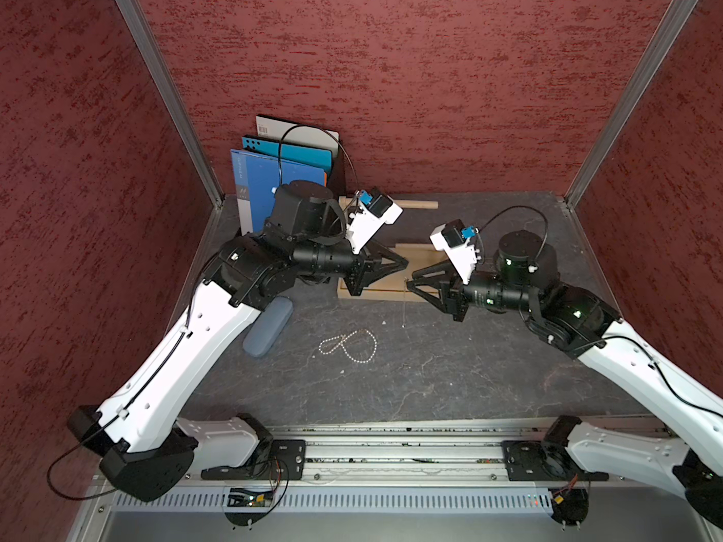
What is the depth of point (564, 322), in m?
0.47
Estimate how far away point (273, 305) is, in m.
0.96
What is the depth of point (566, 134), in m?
1.08
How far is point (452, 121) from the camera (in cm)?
104.6
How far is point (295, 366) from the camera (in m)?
0.88
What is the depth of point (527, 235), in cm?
51.1
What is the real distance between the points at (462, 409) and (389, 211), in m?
0.55
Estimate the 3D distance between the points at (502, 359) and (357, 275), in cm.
56.0
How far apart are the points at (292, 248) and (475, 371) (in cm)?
61.9
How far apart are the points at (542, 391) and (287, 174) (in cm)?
77.9
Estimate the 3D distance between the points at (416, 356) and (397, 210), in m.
0.51
